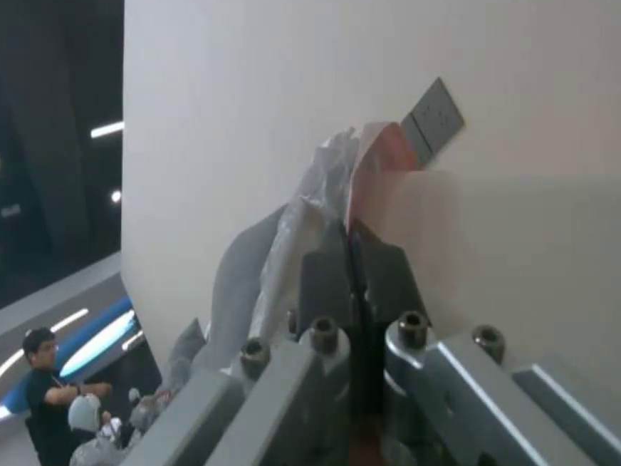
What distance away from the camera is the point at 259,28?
3.346 feet

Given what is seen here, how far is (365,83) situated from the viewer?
2.726ft

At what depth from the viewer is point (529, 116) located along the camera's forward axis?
2.005 feet

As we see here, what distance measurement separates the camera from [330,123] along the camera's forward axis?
94.0 cm

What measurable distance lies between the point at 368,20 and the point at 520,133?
1.218 ft

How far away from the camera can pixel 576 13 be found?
0.53 metres

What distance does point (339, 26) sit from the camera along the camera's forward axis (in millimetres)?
837

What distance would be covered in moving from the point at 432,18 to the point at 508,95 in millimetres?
186

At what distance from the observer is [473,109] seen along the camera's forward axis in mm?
676

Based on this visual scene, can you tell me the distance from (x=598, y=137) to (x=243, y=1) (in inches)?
36.35

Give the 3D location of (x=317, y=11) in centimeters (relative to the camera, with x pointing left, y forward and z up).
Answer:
(-1.7, 86.9, 41.8)

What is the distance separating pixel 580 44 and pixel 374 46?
1.278 feet

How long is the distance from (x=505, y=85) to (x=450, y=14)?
14.6 centimetres

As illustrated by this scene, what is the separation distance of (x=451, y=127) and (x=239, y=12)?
69.8 centimetres

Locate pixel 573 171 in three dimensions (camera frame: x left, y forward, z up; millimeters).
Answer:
(-460, 589, 81)

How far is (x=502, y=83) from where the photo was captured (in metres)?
0.62

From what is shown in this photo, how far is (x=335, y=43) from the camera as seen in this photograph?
85.9 centimetres

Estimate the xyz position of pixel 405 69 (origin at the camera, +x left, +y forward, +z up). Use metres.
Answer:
(-0.208, 0.751, 0.269)
